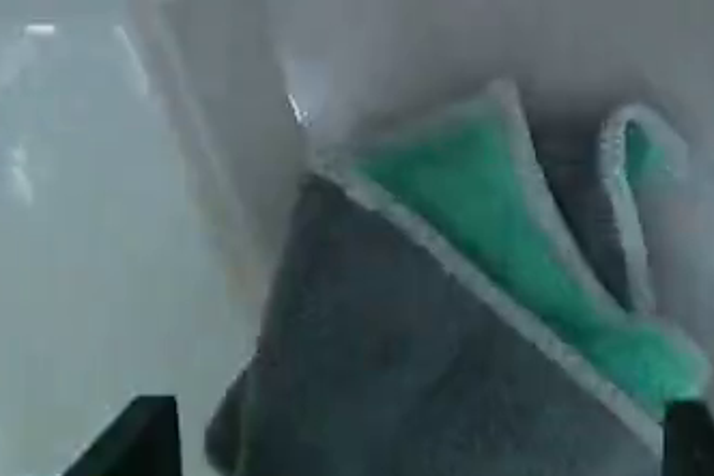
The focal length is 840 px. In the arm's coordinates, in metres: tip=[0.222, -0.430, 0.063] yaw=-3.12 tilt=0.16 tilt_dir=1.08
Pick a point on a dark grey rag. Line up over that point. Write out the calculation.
Dark grey rag: pixel (444, 440)
Spot straight below the gripper: (435, 375)
Offset right in the image: about 0.003 m
Offset up in the image: about -0.012 m
Image right, in the arm's axes = (cos(yaw), sin(yaw)) = (cos(-3.12), sin(-3.12)) = (-1.000, -0.022)
Image up, in the arm's axes = (-sin(yaw), cos(yaw)) = (0.022, -1.000)
Move = offset right * image right + offset up * image up = 0.003 * (-1.000, -0.022) + (-0.012) * (0.022, -1.000) = (-0.003, 0.012) m
New position = tip + move = (0.222, -0.430) + (-0.003, 0.012) = (0.219, -0.418) m
Length of the move = sqrt((-0.003)^2 + 0.012^2) = 0.012 m
Already lined up (within 0.02 m)? 0.012 < 0.02, so yes
